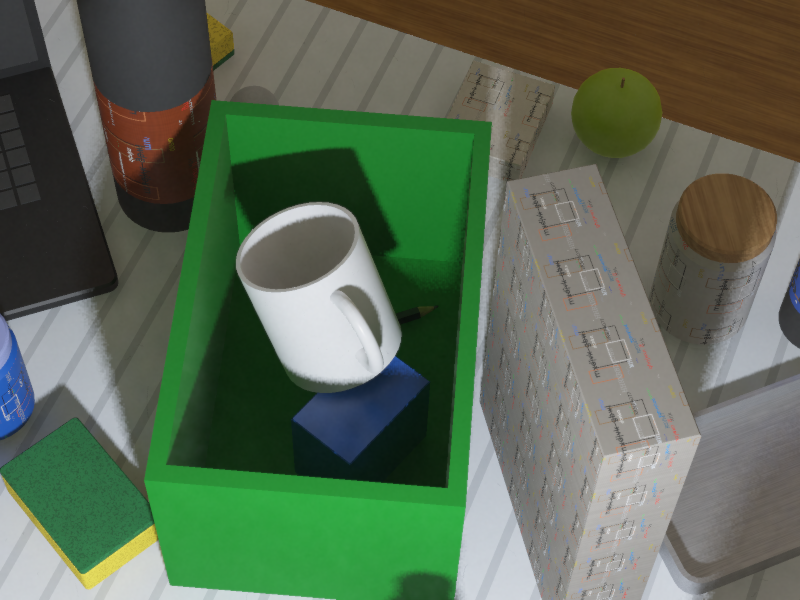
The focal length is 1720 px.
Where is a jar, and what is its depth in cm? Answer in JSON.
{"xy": [713, 258], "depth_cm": 122.1}
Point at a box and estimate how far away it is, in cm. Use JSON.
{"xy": [508, 112], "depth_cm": 140.2}
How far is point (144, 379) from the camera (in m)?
1.296
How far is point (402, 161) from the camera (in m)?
1.246
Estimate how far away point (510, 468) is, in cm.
122.4
